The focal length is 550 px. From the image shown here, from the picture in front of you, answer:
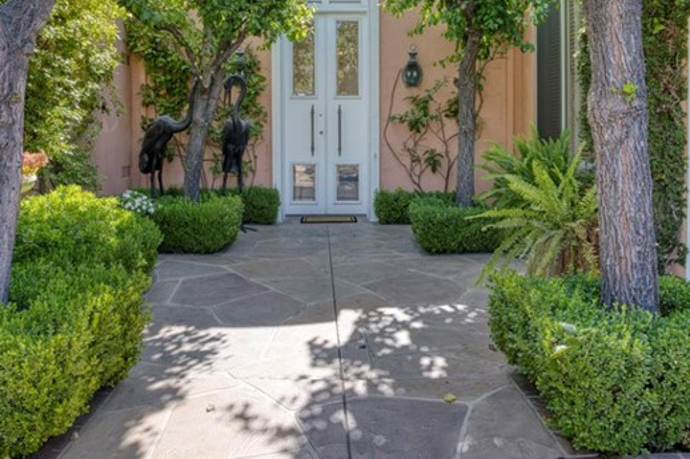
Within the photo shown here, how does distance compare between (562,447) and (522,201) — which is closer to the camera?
(562,447)

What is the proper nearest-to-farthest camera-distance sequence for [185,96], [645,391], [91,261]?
[645,391]
[91,261]
[185,96]

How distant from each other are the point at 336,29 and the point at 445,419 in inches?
261

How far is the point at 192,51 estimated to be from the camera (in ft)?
19.9

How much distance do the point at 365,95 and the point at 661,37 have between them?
178 inches

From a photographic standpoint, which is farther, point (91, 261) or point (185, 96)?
point (185, 96)

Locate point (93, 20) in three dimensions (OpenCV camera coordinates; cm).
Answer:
(-256, -216, 533)

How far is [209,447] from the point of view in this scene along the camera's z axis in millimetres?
2566

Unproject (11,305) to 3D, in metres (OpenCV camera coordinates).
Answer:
(-1.56, 0.33, 2.65)

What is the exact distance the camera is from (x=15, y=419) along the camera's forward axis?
7.56 ft

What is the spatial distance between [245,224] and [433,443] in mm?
5564

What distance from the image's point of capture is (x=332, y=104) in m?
8.25

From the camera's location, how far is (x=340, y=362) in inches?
134

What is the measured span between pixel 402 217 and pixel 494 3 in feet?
10.8

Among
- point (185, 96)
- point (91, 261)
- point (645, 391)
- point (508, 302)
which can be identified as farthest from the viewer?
point (185, 96)

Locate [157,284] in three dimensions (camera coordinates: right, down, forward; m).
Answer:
(-1.66, 0.44, 4.99)

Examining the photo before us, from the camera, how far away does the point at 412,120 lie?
8250 mm

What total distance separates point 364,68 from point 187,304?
5.01 m

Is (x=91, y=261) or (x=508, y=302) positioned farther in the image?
(x=91, y=261)

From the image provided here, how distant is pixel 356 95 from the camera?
8.26 metres

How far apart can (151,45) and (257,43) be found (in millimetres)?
1573

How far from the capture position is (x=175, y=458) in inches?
98.1

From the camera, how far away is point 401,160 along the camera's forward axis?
8.50m
